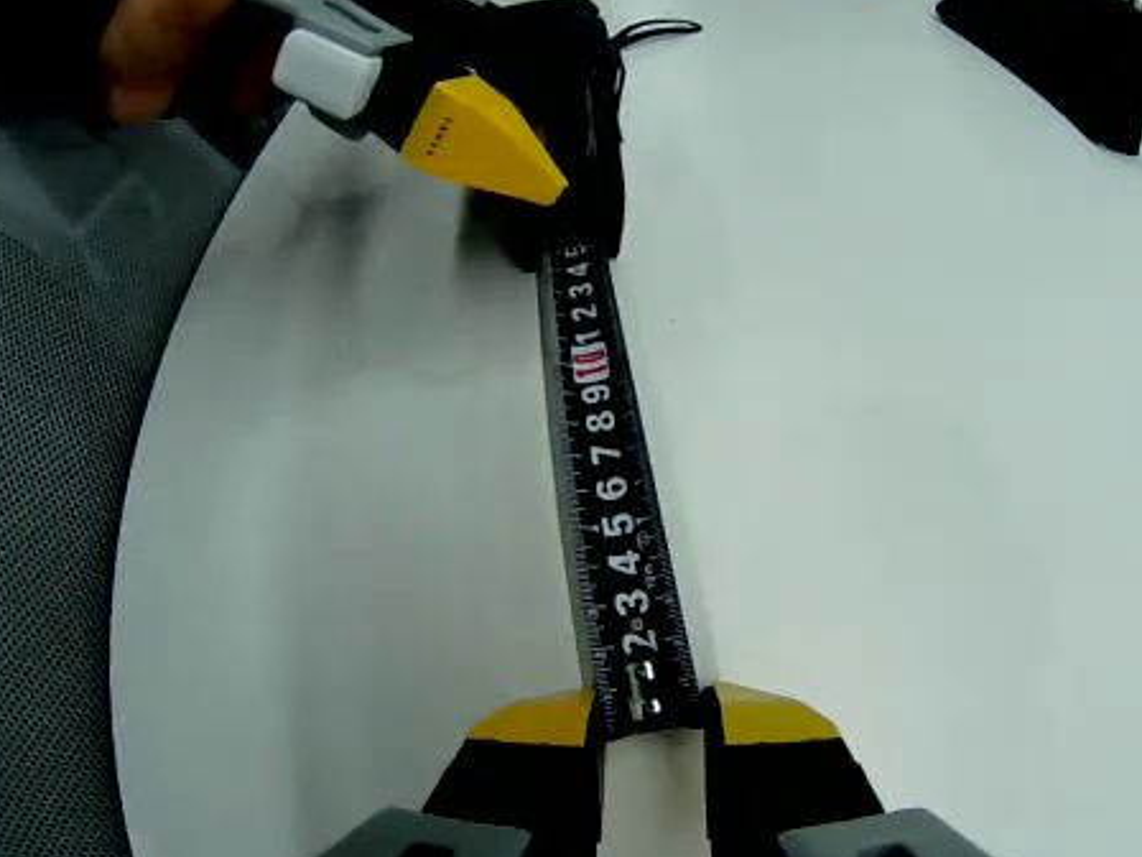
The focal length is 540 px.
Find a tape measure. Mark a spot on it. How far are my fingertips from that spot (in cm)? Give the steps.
Where the fingertips would meet: pixel (652, 680), depth ≈ 12.5 cm
Tape measure: pixel (625, 593), depth ≈ 12.2 cm
Forward = object depth - fingertip depth = 12.2 - 12.5 = -0.3 cm
Right of the fingertips ≈ -0.6 cm
Down from the fingertips ≈ -2.5 cm
Total distance = sqrt(forward^2 + right^2 + down^2) = sqrt((-0.3)^2 + (-0.6)^2 + (-2.5)^2) = 2.6 cm
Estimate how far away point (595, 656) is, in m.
0.115
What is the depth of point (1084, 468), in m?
0.144
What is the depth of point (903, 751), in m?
0.113
